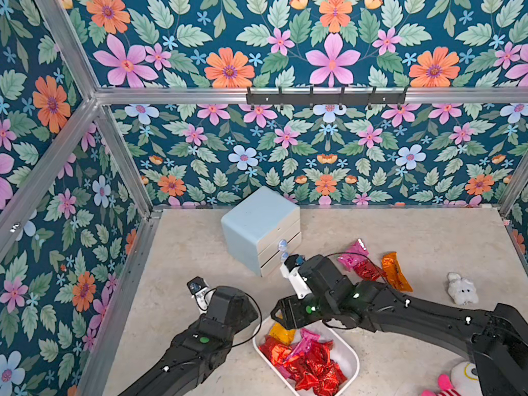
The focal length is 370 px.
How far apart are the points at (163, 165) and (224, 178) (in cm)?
18.4
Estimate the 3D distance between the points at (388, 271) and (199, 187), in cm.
64.7
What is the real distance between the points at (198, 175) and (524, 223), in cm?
102.8
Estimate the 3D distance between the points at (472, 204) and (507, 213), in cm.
12.2
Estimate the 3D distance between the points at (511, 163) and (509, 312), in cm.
79.3
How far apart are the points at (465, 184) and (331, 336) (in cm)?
68.6
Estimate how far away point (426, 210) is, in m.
1.246
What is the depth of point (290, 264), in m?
0.789
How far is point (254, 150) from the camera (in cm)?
109.9
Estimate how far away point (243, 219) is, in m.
0.991
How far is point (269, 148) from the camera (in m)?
1.096
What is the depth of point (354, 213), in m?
1.220
